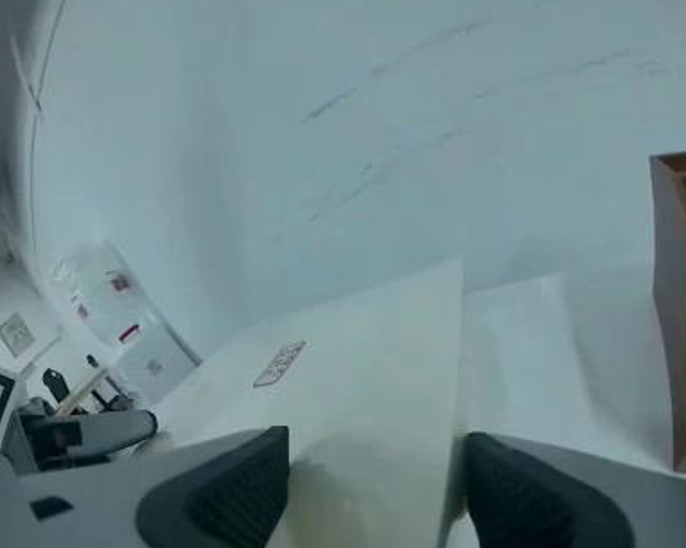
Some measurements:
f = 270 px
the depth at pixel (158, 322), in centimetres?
113.1 centimetres.
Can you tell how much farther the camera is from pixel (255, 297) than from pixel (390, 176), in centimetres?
31.8 centimetres.
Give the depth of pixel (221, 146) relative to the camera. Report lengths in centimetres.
57.2 centimetres.
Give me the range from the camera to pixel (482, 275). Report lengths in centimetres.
48.4 centimetres.
